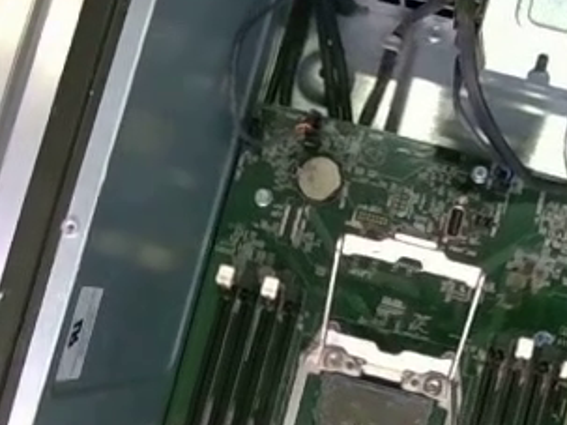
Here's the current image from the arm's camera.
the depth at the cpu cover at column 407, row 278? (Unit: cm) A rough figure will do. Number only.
34
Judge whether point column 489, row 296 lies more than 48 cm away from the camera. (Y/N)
N
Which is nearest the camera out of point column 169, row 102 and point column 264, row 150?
point column 169, row 102
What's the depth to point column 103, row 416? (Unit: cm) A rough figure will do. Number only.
27
